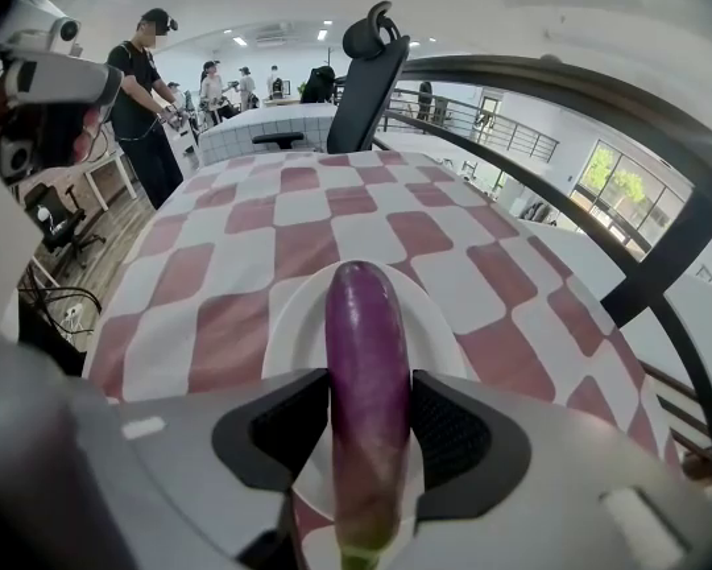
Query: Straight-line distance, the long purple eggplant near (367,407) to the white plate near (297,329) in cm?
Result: approx. 7.4 centimeters
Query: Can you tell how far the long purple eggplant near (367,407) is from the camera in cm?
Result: approx. 8.5 centimeters
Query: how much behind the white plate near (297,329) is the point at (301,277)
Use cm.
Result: approx. 4.4 centimeters
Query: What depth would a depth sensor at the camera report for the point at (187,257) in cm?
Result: approx. 19.6 centimeters
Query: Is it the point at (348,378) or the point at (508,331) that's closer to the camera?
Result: the point at (348,378)
